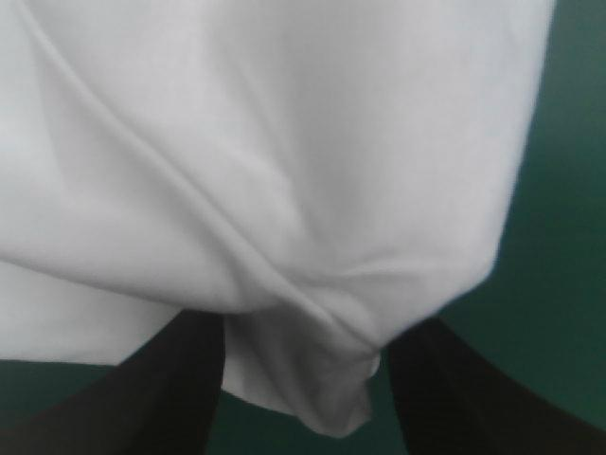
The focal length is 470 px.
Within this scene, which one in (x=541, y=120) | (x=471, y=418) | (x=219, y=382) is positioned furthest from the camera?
(x=219, y=382)

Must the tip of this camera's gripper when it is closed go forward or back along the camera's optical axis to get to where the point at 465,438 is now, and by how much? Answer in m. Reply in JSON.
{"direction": "back", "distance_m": 0.051}

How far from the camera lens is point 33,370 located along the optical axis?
0.146 m

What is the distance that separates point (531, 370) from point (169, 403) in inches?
3.87

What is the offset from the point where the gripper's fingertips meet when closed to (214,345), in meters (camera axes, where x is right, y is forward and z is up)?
(-0.022, -0.014, 0.000)

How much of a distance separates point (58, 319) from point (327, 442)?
8.9cm

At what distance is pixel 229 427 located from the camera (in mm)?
151

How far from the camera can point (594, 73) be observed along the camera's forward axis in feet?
0.288

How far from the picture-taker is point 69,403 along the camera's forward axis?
0.072 m

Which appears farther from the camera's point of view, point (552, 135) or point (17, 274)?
point (17, 274)

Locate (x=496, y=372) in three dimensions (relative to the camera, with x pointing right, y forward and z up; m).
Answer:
(0.035, 0.084, -0.030)

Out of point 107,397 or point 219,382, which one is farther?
point 219,382

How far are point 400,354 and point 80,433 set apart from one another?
7.1cm

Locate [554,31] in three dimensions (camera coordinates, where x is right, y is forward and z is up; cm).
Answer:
(4.5, 8.5, 3.1)

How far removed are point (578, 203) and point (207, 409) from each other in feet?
0.304

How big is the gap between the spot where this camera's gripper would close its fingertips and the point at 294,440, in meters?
0.052

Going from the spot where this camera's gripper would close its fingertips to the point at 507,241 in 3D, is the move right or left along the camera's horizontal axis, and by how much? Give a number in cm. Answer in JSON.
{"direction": "right", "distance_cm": 4.6}

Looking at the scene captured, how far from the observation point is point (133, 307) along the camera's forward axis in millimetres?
128

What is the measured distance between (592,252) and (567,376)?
4.1 cm

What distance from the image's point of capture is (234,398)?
0.143 metres

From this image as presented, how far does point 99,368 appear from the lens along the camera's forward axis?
5.64 inches

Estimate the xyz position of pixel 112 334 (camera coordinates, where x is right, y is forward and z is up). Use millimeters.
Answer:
(-53, 131, -36)

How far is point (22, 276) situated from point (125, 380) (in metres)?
0.063

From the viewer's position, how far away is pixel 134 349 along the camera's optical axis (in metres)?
0.132

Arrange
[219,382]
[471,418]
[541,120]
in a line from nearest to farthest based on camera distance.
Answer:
[471,418], [541,120], [219,382]

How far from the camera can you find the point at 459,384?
7.9 cm

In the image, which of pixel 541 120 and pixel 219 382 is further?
pixel 219 382
